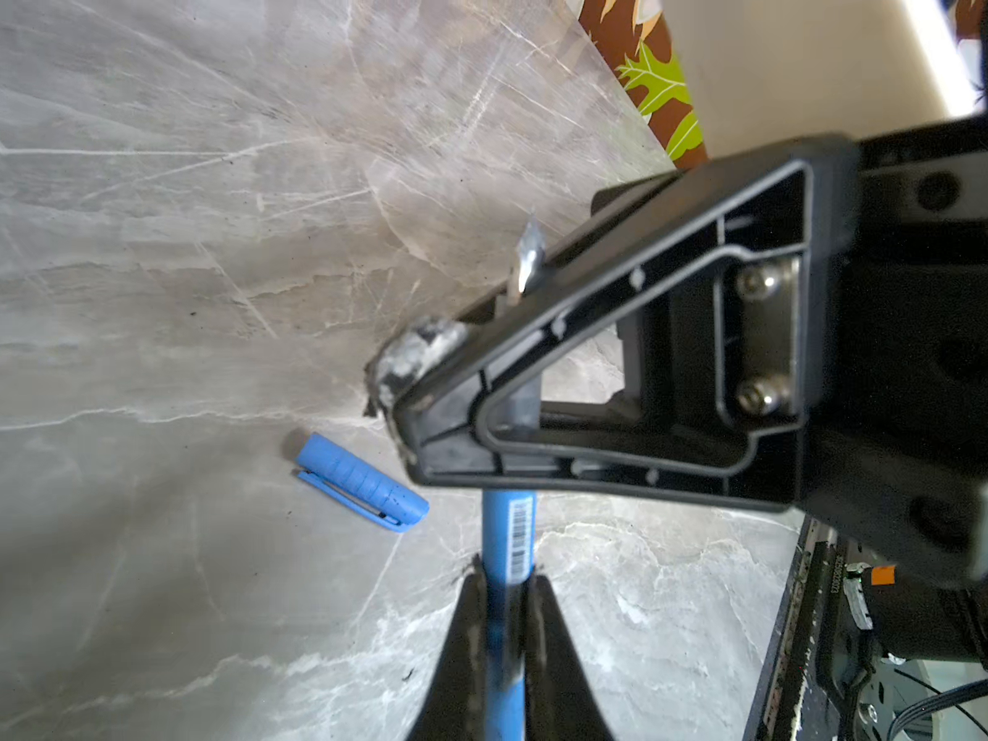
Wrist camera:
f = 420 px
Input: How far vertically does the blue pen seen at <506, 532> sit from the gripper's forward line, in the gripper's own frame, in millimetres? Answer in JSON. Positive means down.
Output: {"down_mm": -18}
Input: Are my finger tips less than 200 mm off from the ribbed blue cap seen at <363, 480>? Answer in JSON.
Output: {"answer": true}
